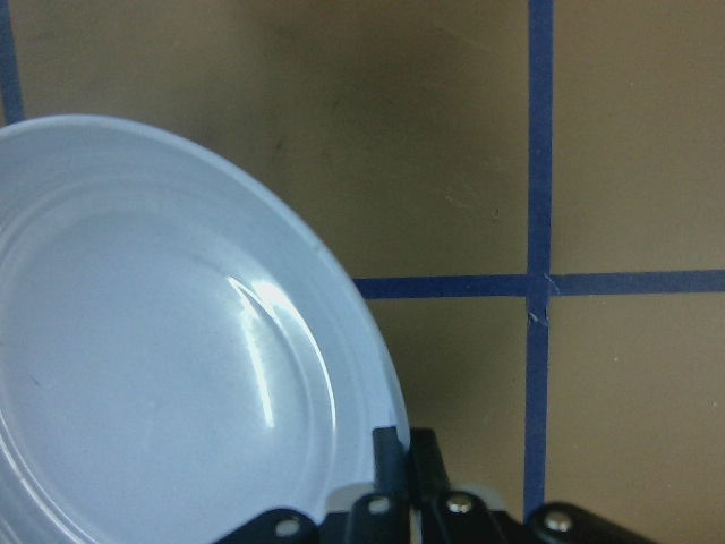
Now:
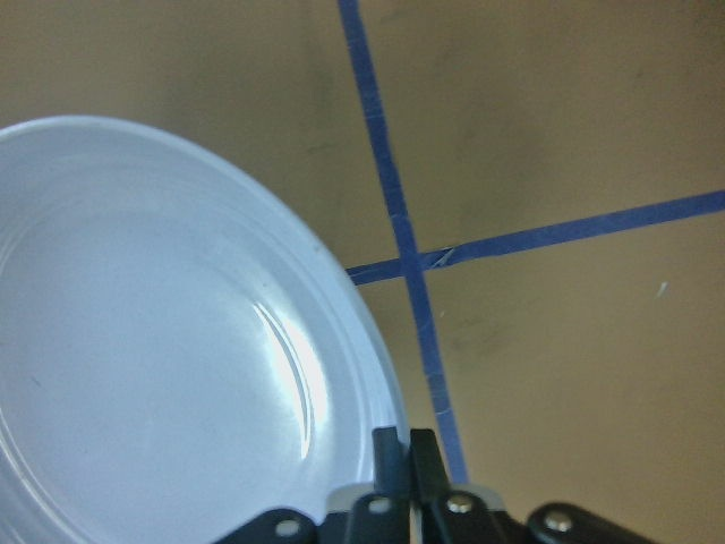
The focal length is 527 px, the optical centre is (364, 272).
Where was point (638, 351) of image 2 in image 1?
hidden
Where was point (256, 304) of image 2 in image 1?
moved
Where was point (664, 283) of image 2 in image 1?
hidden
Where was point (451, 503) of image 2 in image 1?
on the gripper
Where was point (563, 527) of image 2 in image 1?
on the gripper
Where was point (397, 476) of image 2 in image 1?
on the gripper
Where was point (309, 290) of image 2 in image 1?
moved
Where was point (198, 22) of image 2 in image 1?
out of view
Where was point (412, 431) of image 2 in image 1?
on the gripper
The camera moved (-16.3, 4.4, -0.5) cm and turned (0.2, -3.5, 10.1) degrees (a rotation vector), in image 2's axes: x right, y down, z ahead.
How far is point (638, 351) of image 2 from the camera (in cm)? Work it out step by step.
In image 1: hidden, so can't triangulate
Depth by eye ≈ 26.7 cm
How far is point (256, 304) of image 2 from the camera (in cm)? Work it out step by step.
In image 1: it moved, so can't triangulate
Depth by eye ≈ 18.8 cm
